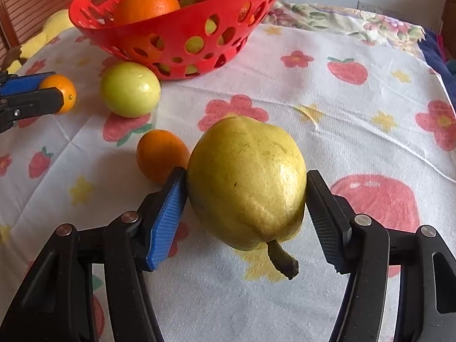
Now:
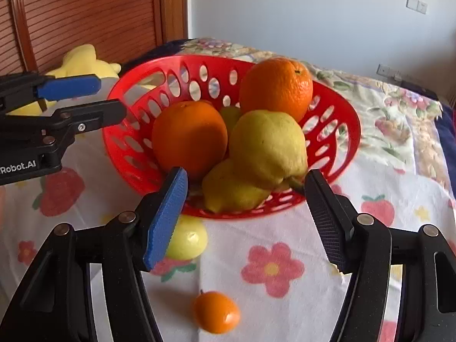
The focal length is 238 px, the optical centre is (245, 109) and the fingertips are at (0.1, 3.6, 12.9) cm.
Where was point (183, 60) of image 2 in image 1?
out of view
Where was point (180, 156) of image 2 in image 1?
[136, 37]
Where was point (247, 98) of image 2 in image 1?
out of view
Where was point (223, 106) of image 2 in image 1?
out of view
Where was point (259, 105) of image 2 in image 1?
out of view
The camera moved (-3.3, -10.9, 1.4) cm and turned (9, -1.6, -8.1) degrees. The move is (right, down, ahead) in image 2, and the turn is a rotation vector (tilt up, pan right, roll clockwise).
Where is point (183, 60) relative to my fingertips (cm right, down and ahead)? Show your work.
Match in image 1: out of view, so can't triangulate
Depth ≈ 29.7 cm
Right of the camera ≈ -8.0 cm
Down from the camera ≈ -6.4 cm
From the fingertips = (right, down, depth) - fingertips = (-8.0, -6.4, 29.7) - (0.1, 3.6, 12.9) = (-8.1, -10.0, 16.8) cm
Between the fingers? no
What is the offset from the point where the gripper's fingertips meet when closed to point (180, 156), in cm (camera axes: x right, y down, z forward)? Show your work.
Match in image 1: (136, 37)
Lens distortion: too large to triangulate
Depth ≈ 20.7 cm
Right of the camera ≈ -5.9 cm
Down from the camera ≈ 4.3 cm
From the fingertips = (right, down, depth) - fingertips = (-5.9, 4.3, 20.7) - (0.1, 3.6, 12.9) = (-6.0, 0.7, 7.8) cm
Between the fingers? no
